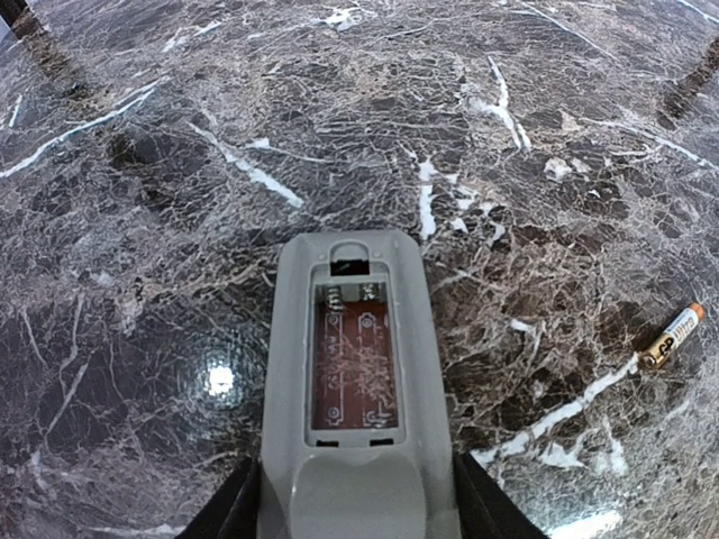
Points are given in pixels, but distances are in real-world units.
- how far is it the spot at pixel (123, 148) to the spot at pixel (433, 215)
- 168 mm.
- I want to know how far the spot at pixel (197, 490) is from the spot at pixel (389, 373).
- 94 mm.
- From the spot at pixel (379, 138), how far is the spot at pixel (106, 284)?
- 145 mm.
